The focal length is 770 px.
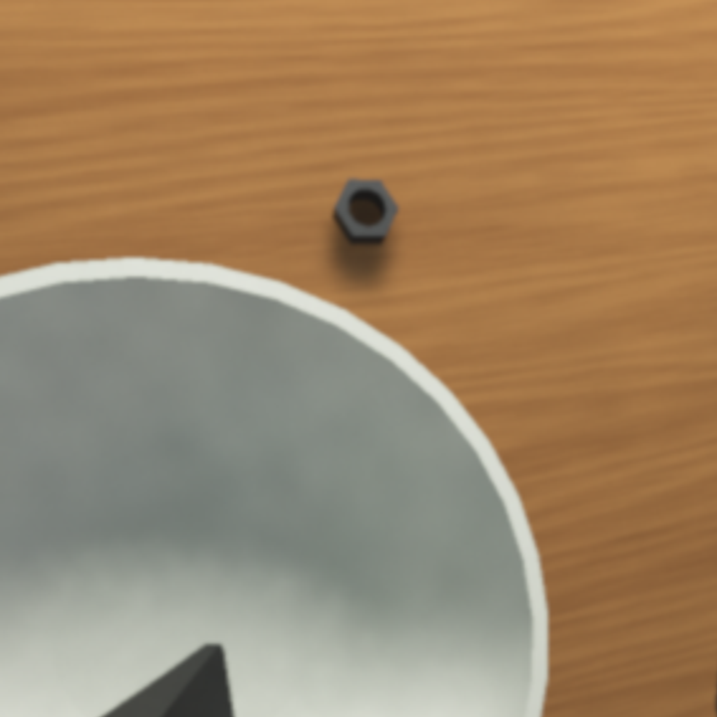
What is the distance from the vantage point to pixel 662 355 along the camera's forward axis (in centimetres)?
19.7

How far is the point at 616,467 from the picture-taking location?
191 millimetres

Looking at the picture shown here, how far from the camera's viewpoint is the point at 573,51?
0.209 m

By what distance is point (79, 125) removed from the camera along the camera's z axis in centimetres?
19.1

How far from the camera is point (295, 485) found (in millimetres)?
176

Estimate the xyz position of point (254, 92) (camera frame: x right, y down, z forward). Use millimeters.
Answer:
(-22, -59, 197)

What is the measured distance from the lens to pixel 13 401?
0.160 metres

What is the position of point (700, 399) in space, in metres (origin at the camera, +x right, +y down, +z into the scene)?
(0.091, 0.010, 0.196)

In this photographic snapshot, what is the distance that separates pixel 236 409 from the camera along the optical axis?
0.171 m

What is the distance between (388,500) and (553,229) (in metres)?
0.083

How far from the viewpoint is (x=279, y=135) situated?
196 millimetres
